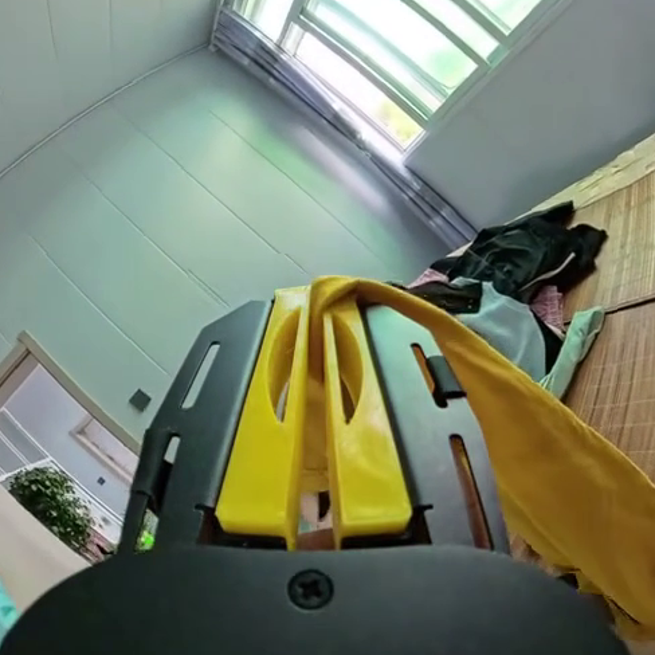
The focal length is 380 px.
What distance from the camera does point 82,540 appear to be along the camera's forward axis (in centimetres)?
239.8

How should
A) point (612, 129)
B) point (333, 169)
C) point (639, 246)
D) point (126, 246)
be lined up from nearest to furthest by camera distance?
point (639, 246) < point (612, 129) < point (126, 246) < point (333, 169)

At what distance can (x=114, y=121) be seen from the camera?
2.700m

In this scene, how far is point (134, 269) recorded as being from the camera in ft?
8.612

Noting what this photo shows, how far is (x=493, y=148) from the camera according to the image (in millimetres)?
2618

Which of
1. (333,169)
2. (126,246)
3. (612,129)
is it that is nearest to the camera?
(612,129)

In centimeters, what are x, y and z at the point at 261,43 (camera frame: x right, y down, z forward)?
(-61.6, -264.6, 289.0)

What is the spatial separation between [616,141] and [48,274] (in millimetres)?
4189

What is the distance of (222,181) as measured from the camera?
3.007m

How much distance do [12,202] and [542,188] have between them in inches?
167.54

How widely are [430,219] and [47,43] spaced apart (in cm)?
351.3

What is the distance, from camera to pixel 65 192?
246.2 cm

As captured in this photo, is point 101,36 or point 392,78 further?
point 392,78

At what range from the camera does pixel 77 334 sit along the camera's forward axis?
2380 millimetres

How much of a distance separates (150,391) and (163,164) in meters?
1.866

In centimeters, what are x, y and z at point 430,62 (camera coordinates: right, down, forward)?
(83.3, -209.1, 248.7)

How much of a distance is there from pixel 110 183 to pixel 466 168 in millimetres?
2985

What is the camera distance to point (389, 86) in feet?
9.213

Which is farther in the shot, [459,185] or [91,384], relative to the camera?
[459,185]

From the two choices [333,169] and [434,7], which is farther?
[333,169]

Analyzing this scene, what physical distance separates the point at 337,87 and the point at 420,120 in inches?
35.27

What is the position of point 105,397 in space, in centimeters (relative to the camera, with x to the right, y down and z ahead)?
(-158.7, 52.0, 240.6)

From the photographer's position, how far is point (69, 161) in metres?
2.501
